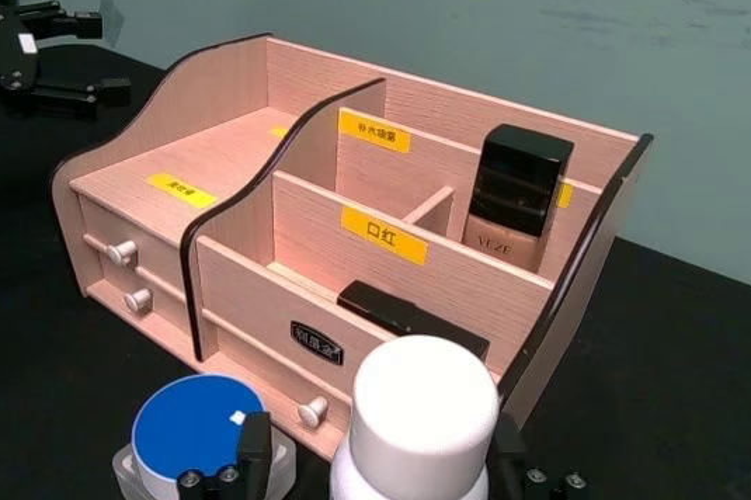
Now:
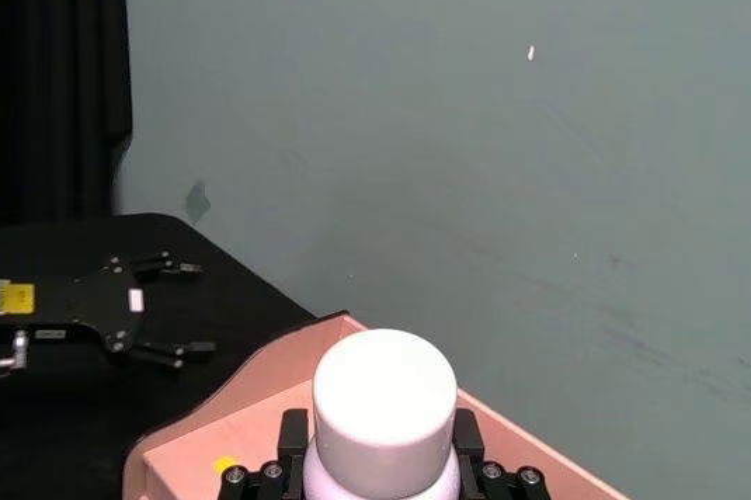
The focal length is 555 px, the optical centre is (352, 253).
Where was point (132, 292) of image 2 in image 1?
[22, 37]
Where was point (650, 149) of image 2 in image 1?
out of view
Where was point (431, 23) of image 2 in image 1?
out of view
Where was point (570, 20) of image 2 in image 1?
out of view
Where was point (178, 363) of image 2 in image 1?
[91, 98]
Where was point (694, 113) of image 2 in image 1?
out of view
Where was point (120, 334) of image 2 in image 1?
[15, 74]
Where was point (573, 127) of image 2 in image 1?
out of view
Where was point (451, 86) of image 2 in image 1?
out of view
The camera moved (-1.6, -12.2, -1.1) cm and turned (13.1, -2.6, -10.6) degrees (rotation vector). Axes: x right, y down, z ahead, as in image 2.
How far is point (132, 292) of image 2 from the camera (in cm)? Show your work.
Match in image 1: (22, 37)
Lens distortion: small
Corrected for the turn = (22, 37) rotated by (-13.1, 2.6, 10.6) degrees = (106, 127)
Disparity in y = 127 - 292 = -165 px
Pixels from centre = 127 - 253 = -126 px
Depth = (focal length × move down - pixels from centre × move ahead) / disparity = (555 × (-12.2) - (-126) × (-1.1)) / (-165) = (-6771 - 138.6) / (-165) = -6909.6 / (-165) = 41.9 cm
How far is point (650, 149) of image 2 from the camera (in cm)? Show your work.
Match in image 1: out of view, so can't triangulate
Estimated depth ≈ 42.5 cm
